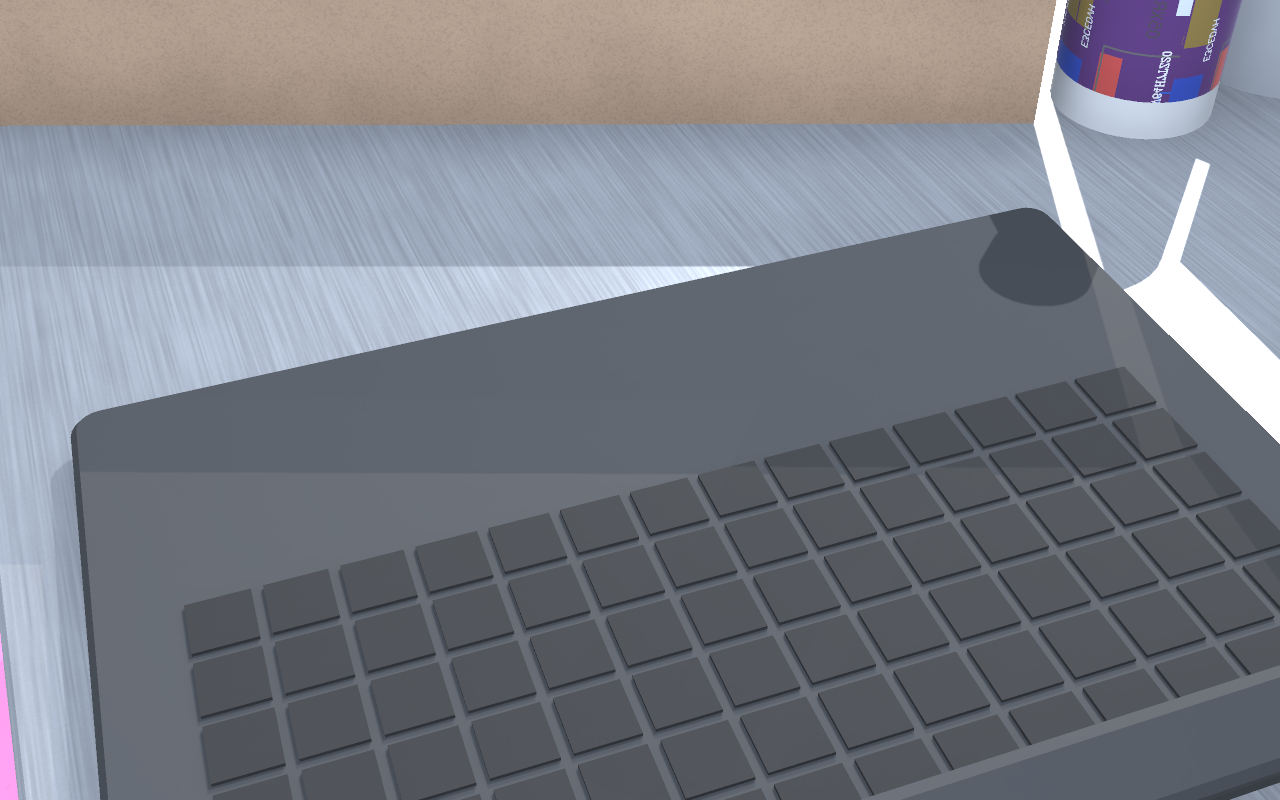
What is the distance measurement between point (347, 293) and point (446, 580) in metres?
0.14

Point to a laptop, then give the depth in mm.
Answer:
[704,551], 366 mm

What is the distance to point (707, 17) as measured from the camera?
52.1cm

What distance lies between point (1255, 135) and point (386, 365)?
33.1cm

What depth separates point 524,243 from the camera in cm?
49.2

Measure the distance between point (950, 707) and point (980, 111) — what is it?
0.28 m

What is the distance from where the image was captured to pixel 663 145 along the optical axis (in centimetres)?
53.8

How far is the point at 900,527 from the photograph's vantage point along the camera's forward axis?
372 millimetres

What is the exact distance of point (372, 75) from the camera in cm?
53.9

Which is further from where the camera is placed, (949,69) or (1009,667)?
(949,69)

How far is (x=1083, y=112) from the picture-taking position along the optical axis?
54.2 centimetres

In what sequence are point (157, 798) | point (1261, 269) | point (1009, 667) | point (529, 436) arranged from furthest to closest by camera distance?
point (1261, 269), point (529, 436), point (1009, 667), point (157, 798)

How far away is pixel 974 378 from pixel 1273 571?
0.316ft

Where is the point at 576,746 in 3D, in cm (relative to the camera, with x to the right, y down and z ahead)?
(-1.4, 7.6, 32.2)

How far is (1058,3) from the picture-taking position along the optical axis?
0.62 m

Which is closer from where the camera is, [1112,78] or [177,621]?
[177,621]

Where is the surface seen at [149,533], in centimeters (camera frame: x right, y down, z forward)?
(-12.5, 3.4, 37.5)

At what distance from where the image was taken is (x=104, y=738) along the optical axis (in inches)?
12.86
